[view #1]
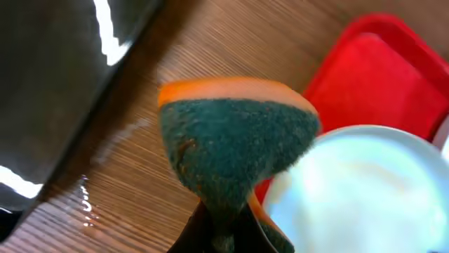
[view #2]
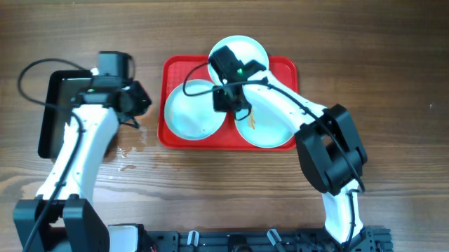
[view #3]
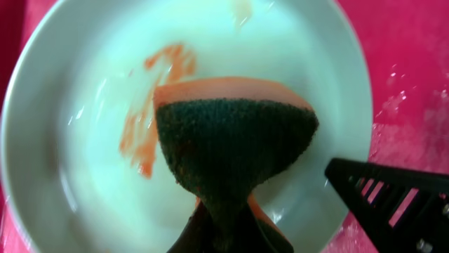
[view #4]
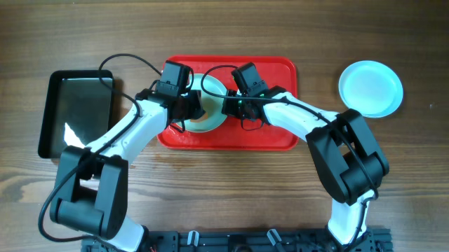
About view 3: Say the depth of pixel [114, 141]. Pixel [114, 141] sits about 11.0 centimeters away.
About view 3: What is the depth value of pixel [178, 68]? 11.2 centimeters, roughly.
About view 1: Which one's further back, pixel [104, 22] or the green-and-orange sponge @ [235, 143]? Pixel [104, 22], it's more distant.
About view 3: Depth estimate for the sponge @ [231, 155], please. 7.1 centimeters or so.
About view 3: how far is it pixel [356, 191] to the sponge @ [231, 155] It comes to 11.3 centimeters.
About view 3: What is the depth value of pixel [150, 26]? 10.7 centimeters.
